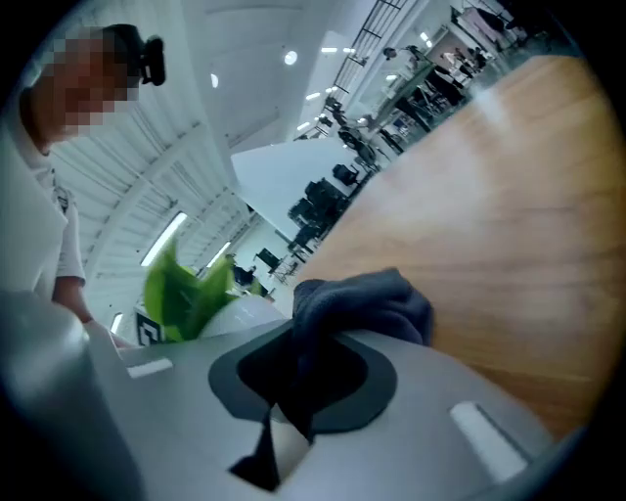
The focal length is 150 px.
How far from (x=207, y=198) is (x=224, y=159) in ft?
3.827

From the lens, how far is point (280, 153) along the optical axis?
4040 mm

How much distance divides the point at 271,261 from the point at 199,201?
6.767 ft

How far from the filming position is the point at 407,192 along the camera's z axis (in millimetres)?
308

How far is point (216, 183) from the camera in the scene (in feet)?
9.166

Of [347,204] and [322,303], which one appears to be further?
[347,204]

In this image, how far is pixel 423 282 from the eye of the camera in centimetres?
13.2

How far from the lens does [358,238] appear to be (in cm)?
38.5

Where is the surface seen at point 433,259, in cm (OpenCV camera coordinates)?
(14.0, 1.6, 13.7)

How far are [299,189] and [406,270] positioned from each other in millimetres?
4031

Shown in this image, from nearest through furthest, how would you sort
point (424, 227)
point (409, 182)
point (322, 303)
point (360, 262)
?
point (322, 303) → point (424, 227) → point (360, 262) → point (409, 182)

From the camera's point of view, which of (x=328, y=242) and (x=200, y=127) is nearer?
(x=328, y=242)

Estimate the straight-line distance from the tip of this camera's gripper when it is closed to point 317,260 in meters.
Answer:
0.477

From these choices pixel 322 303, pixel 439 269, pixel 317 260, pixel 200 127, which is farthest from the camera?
pixel 200 127

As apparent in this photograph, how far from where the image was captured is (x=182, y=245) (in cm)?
283.1

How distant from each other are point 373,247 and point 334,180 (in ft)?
15.062

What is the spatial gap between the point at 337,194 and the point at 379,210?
342.7 centimetres

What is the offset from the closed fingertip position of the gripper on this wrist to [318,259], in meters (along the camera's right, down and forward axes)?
(0.043, 0.003, 0.472)

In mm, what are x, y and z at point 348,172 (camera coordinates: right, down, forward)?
(1253, -2322, 4334)

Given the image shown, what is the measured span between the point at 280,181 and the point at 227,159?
167.0 cm

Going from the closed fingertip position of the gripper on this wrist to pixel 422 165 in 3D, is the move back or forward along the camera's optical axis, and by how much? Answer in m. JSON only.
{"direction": "forward", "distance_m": 0.219}

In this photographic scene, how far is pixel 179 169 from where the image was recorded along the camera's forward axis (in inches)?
66.73

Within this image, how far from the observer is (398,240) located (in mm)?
223

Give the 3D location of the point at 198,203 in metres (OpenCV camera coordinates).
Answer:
(-2.394, -0.920, 2.682)

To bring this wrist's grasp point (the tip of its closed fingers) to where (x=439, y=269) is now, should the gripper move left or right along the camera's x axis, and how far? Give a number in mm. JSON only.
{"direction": "right", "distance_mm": 141}

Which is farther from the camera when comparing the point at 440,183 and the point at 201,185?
the point at 201,185

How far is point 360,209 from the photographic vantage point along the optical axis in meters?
0.573
